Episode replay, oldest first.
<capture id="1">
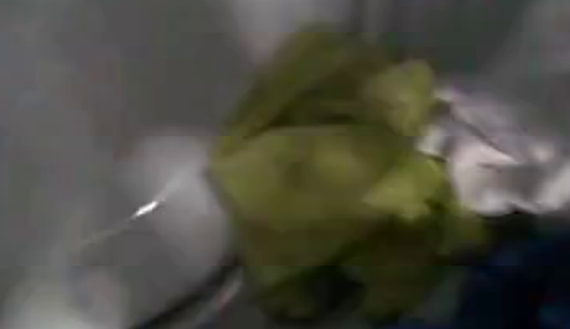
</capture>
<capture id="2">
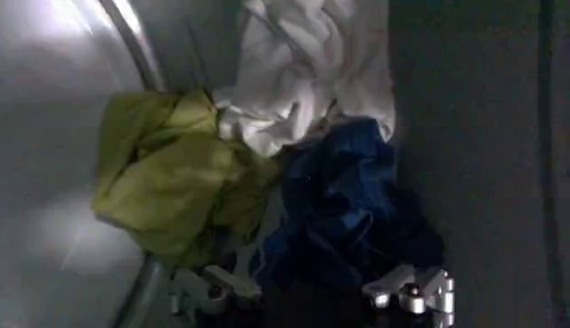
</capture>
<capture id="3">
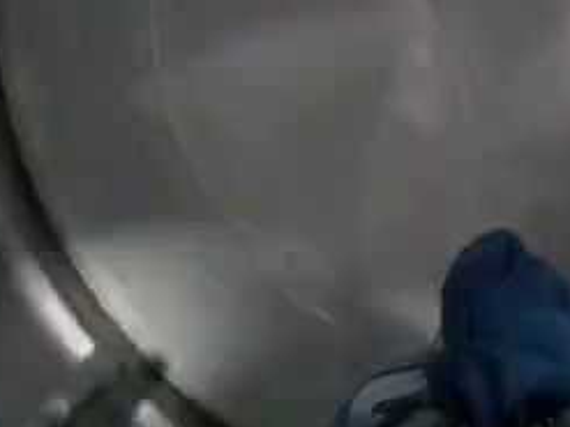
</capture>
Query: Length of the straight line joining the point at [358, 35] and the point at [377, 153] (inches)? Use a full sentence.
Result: In the real scene, the point at [358, 35] and the point at [377, 153] are separated by 3 inches, point to point.
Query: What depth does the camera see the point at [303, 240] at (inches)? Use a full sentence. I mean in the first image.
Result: From the lens, the point at [303, 240] is about 18 inches away.
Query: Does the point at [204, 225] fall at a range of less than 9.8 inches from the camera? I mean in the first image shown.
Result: nope
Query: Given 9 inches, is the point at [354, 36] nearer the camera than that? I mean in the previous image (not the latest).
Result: nope
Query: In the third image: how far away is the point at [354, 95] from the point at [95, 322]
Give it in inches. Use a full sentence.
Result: The Euclidean distance from the point at [95, 322] to the point at [354, 95] measures 8 inches.
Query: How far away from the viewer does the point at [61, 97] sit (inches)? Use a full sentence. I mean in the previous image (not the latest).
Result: The z-distance from the camera to the point at [61, 97] is 14 inches.
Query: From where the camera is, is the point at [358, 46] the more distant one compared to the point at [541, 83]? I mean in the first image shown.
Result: yep
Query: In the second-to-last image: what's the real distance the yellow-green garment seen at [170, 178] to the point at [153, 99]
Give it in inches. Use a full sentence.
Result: The Euclidean distance from the yellow-green garment seen at [170, 178] to the point at [153, 99] measures 5 inches.
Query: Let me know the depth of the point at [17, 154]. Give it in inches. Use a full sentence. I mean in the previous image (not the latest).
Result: The point at [17, 154] lies at roughly 12 inches from the camera.
